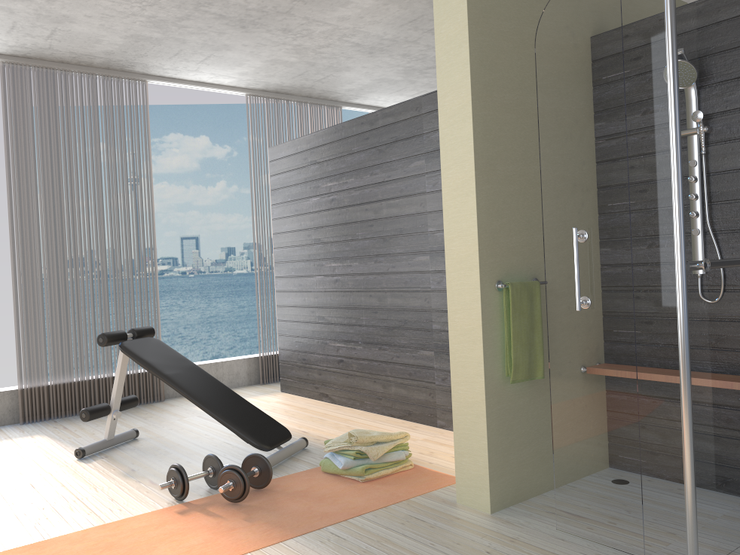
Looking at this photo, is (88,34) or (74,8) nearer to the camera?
(74,8)

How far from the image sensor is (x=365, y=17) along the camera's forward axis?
457 centimetres

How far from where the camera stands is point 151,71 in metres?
5.55

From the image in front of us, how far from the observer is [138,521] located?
9.55 feet

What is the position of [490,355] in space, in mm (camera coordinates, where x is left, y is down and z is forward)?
(-506, 330, 2813)

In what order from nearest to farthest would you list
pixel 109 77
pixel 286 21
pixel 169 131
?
1. pixel 286 21
2. pixel 109 77
3. pixel 169 131

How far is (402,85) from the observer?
6338 millimetres

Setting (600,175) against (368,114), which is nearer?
(600,175)

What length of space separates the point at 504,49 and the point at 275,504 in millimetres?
2267

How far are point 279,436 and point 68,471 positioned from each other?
3.90 ft

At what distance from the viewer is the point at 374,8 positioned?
14.5 ft

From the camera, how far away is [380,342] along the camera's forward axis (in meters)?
4.73

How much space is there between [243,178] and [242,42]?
1192 inches

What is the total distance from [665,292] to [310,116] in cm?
505

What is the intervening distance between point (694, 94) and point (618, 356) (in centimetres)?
91

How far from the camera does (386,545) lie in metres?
2.54

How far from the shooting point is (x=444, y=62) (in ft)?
9.45

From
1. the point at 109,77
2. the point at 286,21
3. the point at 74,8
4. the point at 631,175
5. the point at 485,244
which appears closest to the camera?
the point at 631,175

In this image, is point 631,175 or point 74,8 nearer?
point 631,175

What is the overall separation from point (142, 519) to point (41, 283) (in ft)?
9.43

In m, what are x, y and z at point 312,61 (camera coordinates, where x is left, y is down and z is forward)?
(0.47, -1.77, 5.47)

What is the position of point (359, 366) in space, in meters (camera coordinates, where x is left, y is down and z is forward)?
(0.08, 0.66, 4.95)

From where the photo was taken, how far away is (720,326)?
228 cm
